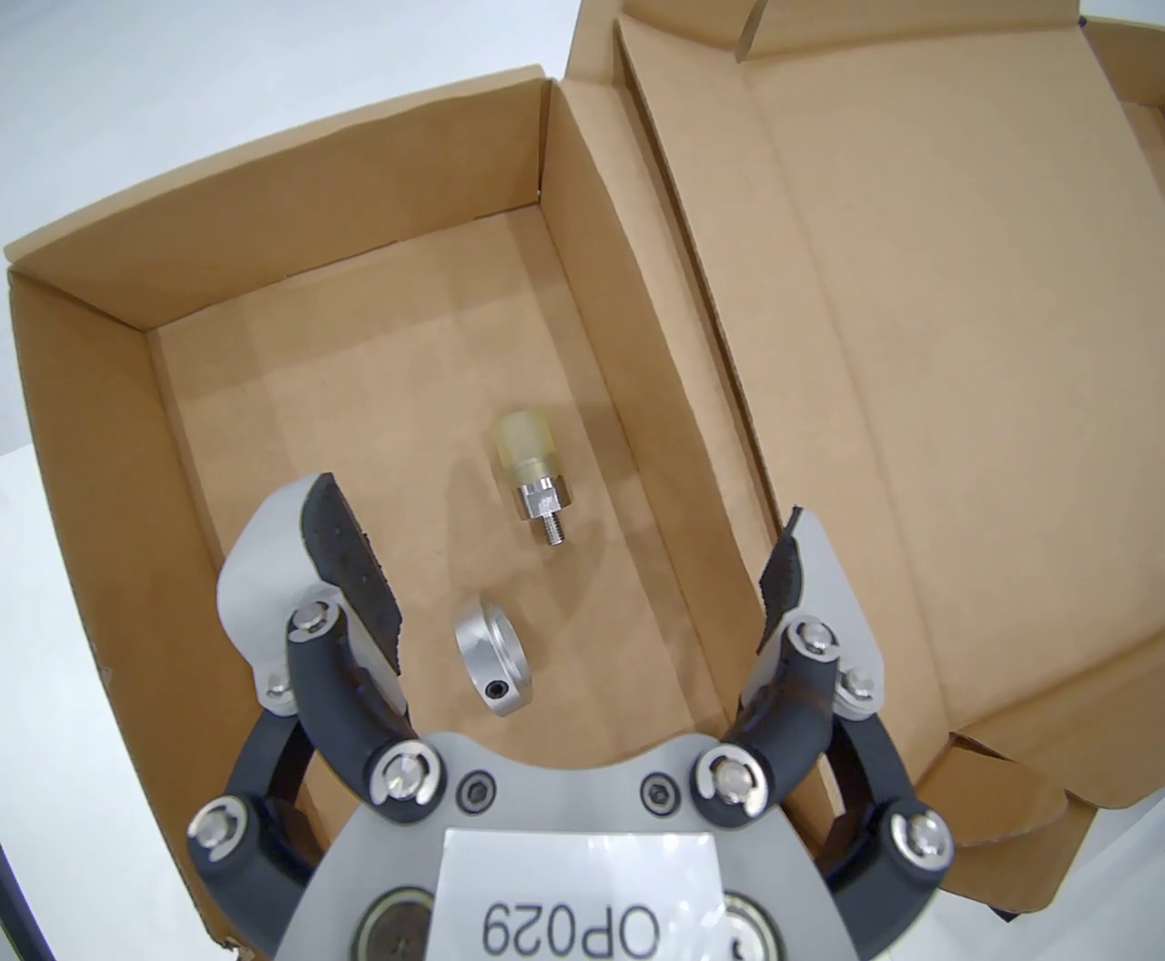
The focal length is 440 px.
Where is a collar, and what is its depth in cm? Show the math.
Pixel: (491, 650)
Endpoints: (470, 603), (516, 709)
Size in pixels = √((516 - 470)² + (709 - 603)²) = 116 px
True size ≈ 4.3 cm
Depth = focal length · true size / size in pixels = 440 · 4.3 / 116 = 16.3 cm
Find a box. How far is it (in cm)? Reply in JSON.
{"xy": [119, 383], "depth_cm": 17.1}
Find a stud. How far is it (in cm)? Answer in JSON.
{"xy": [532, 474], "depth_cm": 18.6}
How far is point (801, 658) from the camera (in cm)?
7.8
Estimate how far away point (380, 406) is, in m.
0.203
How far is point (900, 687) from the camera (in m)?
0.158
